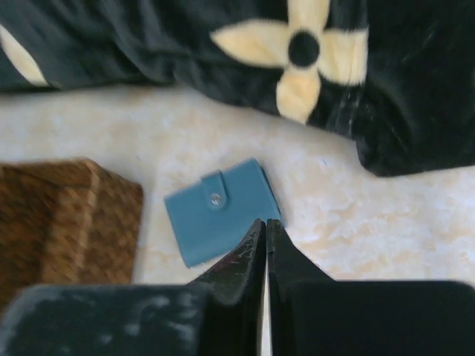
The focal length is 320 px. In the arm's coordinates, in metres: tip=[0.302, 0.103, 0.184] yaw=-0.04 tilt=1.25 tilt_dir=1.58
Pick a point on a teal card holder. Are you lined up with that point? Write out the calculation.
Teal card holder: at (216, 208)
Where the gripper would land if lowered straight down: (297, 266)
Gap right in the image ≈ -0.076 m
Gap up in the image ≈ 0.053 m
Image right, in the arm's axes = (cos(yaw), sin(yaw)) = (cos(-0.04), sin(-0.04)) = (0.999, -0.040)
Image up, in the arm's axes = (-sin(yaw), cos(yaw)) = (0.040, 0.999)
Move = gap right · image right + gap up · image up = -0.076 · (0.999, -0.040) + 0.053 · (0.040, 0.999) = (-0.074, 0.056) m
New position = tip + move = (0.302, 0.103) + (-0.074, 0.056) = (0.228, 0.159) m
Length of the move = √((-0.074)² + 0.056²) = 0.093 m
Lined up (within 0.02 m)? 0.093 ≥ 0.02, so no
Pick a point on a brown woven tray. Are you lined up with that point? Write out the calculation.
Brown woven tray: at (52, 211)
Where the gripper would land if lowered straight down: (297, 266)
Gap right in the image ≈ -0.274 m
Gap up in the image ≈ 0.061 m
Image right, in the arm's axes = (cos(yaw), sin(yaw)) = (cos(-0.04), sin(-0.04)) = (0.999, -0.040)
Image up, in the arm's axes = (-sin(yaw), cos(yaw)) = (0.040, 0.999)
Move = gap right · image right + gap up · image up = -0.274 · (0.999, -0.040) + 0.061 · (0.040, 0.999) = (-0.271, 0.072) m
New position = tip + move = (0.302, 0.103) + (-0.271, 0.072) = (0.031, 0.175) m
Length of the move = √((-0.271)² + 0.072²) = 0.280 m
Lined up (within 0.02 m)? 0.280 ≥ 0.02, so no
